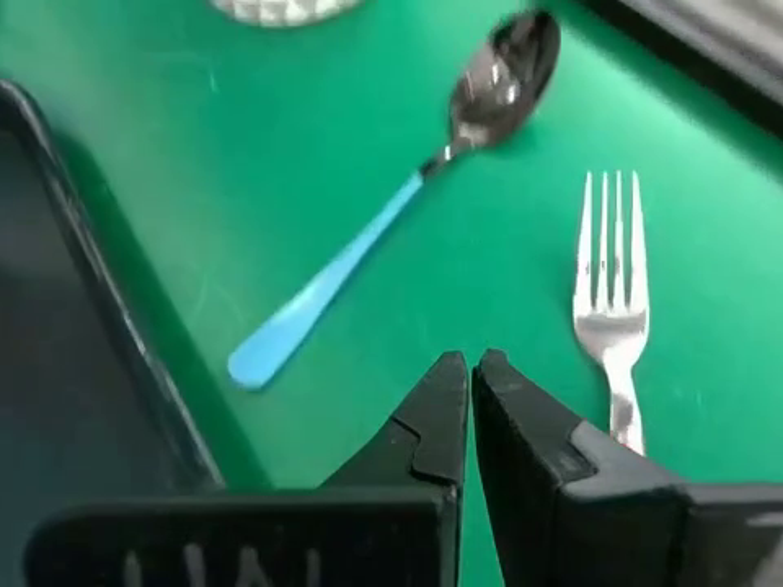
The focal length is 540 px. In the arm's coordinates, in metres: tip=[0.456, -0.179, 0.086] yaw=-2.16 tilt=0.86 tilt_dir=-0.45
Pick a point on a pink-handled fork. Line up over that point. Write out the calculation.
Pink-handled fork: at (610, 310)
Going straight down, the gripper lands at: (498, 472)
Gap right in the picture ~ 0.050 m
Gap up in the picture ~ 0.064 m
Picture right, in the arm's axes = (cos(yaw), sin(yaw)) = (cos(-2.16), sin(-2.16)) = (-0.556, -0.831)
Picture up, in the arm's axes = (-sin(yaw), cos(yaw)) = (0.831, -0.556)
Move = gap right * picture right + gap up * picture up = 0.050 * (-0.556, -0.831) + 0.064 * (0.831, -0.556) = (0.025, -0.077) m
Goal = tip + move = (0.456, -0.179) + (0.025, -0.077) = (0.481, -0.256) m
Distance to move = sqrt(0.025**2 + (-0.077)**2) = 0.081 m
Lined up already (within 0.02 m)? 0.081 >= 0.02, so no
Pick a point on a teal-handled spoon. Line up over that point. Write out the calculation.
Teal-handled spoon: at (382, 229)
Going straight down, the gripper lands at: (498, 472)
Gap right in the picture ~ -0.048 m
Gap up in the picture ~ 0.113 m
Picture right, in the arm's axes = (cos(yaw), sin(yaw)) = (cos(-2.16), sin(-2.16)) = (-0.556, -0.831)
Picture up, in the arm's axes = (-sin(yaw), cos(yaw)) = (0.831, -0.556)
Move = gap right * picture right + gap up * picture up = -0.048 * (-0.556, -0.831) + 0.113 * (0.831, -0.556) = (0.121, -0.023) m
Goal = tip + move = (0.456, -0.179) + (0.121, -0.023) = (0.577, -0.202) m
Distance to move = sqrt(0.121**2 + (-0.023)**2) = 0.123 m
Lined up already (within 0.02 m)? 0.123 >= 0.02, so no
